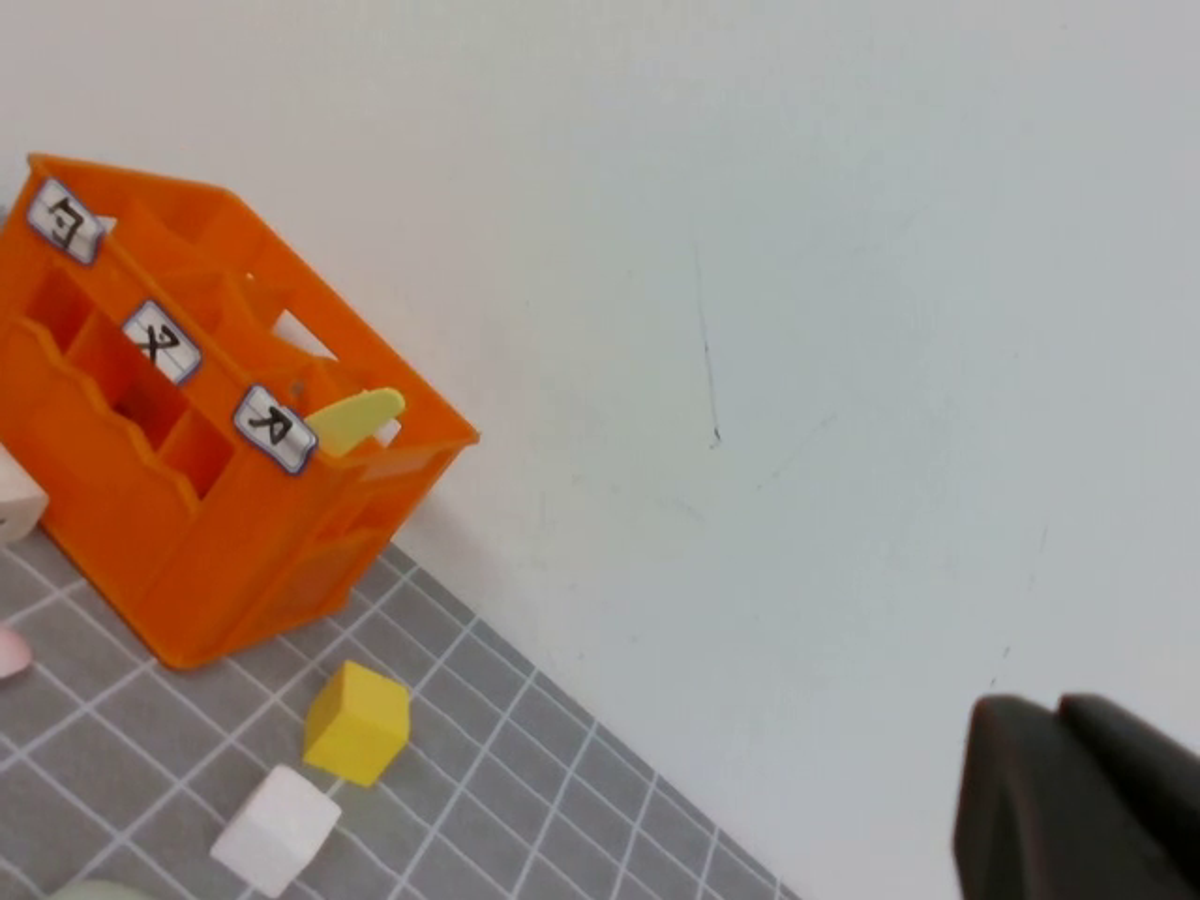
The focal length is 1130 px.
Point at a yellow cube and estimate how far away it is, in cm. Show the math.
Pixel: (357, 730)
Endpoints: (337, 772), (381, 675)
Size in the image = √((381 - 337)² + (772 - 675)²) = 107 px
Physical size ≈ 4.7 cm
Depth = focal length · physical size / size in the image = 1130 · 4.7 / 107 = 49.6 cm
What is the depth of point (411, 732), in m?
0.58
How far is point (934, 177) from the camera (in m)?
0.60
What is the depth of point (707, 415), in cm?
66.3
